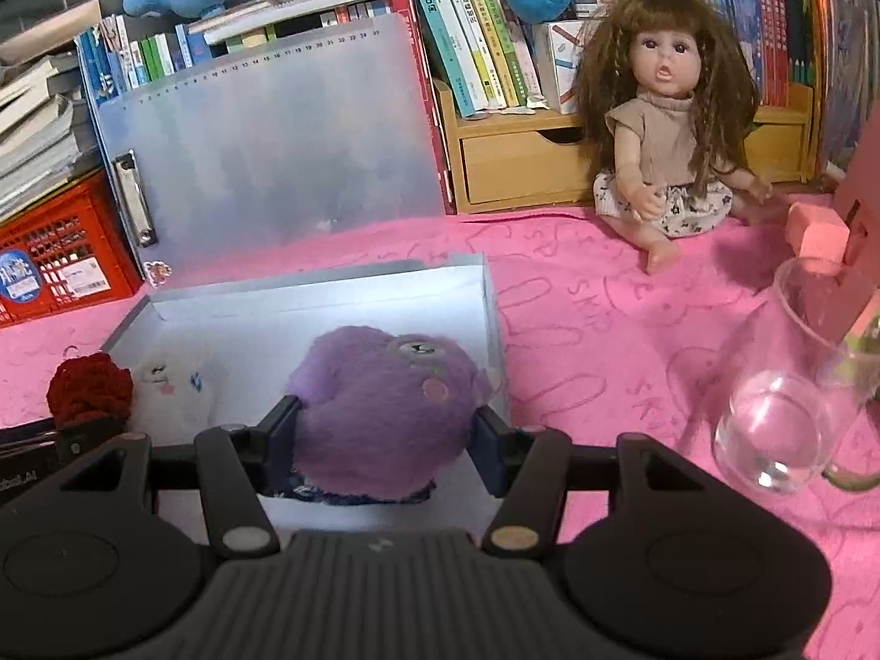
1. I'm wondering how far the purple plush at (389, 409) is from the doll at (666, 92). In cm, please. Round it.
37
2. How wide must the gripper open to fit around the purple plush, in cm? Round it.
5
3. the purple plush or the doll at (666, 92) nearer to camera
purple plush
